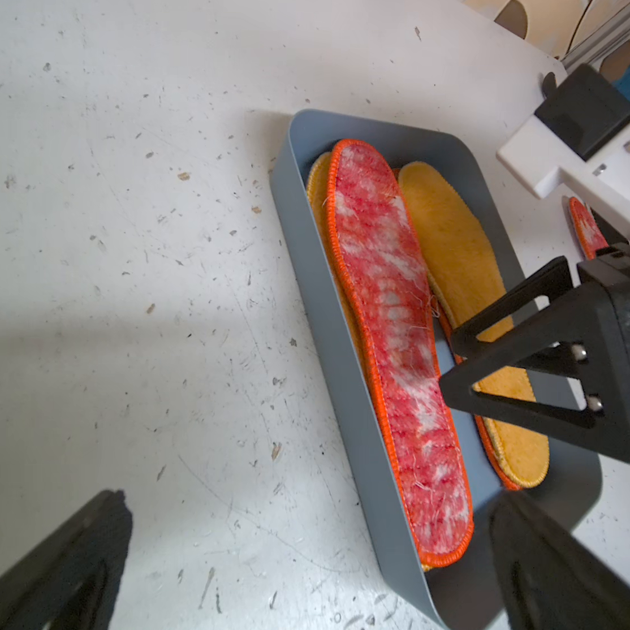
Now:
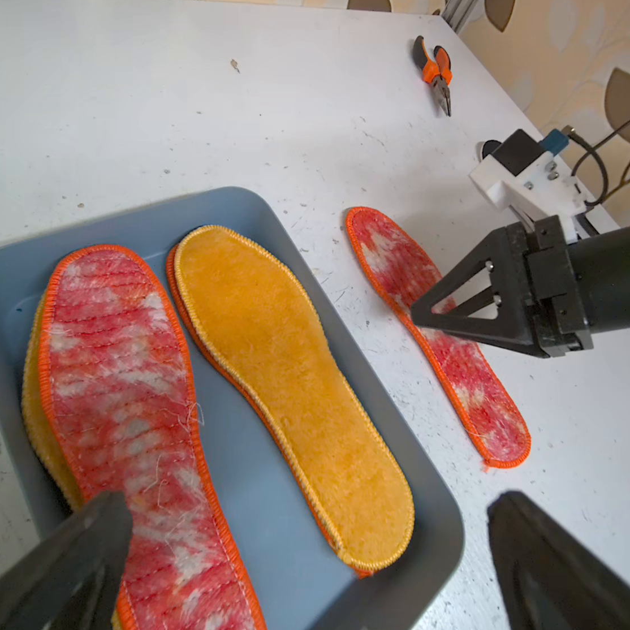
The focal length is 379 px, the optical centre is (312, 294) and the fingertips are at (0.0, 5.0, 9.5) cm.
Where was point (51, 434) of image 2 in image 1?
[341, 278]
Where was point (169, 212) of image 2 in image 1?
[399, 138]
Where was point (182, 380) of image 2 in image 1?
[423, 274]
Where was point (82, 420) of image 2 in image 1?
[360, 276]
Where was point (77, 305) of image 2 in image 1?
[351, 183]
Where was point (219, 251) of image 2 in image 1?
[433, 186]
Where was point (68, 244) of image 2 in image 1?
[341, 130]
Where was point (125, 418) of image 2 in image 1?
[384, 288]
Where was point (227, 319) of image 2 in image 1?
[434, 242]
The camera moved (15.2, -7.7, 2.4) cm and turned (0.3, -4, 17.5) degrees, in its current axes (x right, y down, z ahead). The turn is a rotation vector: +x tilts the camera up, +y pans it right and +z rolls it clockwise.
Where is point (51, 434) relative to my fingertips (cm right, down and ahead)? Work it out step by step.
In image 1: (341, 278)
Lens distortion: small
Without the rotation = (341, 278) rotated by (-0.3, 4, -17.5) degrees = (361, 268)
Parallax in x = 361 - 51 = 310 px
Pixels from centre = 361 - 312 = 49 px
Depth = (focal length * move right - pixels from centre * move ahead) / parallax = (379 * 15.2 - 49 * 2.4) / 310 = (5760.8 - 117.6) / 310 = 5643.2 / 310 = 18.2 cm
Right of the camera: about -12.6 cm
Down from the camera: about 6.3 cm
Offset = (right, down, depth) - fingertips = (-12.6, 6.3, 18.2) - (0.0, 5.0, 9.5) = (-12.6, 1.3, 8.7) cm
Between the fingers? no
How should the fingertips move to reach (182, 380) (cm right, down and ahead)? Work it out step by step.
In image 1: (423, 274)
Lens distortion: small
Without the rotation = (423, 274) rotated by (-0.3, 4, -17.5) degrees = (441, 238)
Parallax in x = 441 - 182 = 259 px
Pixels from centre = 441 - 312 = 129 px
Depth = (focal length * move right - pixels from centre * move ahead) / parallax = (379 * 15.2 - 129 * 2.4) / 259 = (5760.8 - 309.6) / 259 = 5451.2 / 259 = 21.0 cm
Right of the camera: about -7.2 cm
Down from the camera: about 4.5 cm
Offset = (right, down, depth) - fingertips = (-7.2, 4.5, 21.0) - (0.0, 5.0, 9.5) = (-7.2, -0.5, 11.5) cm
Between the fingers? no
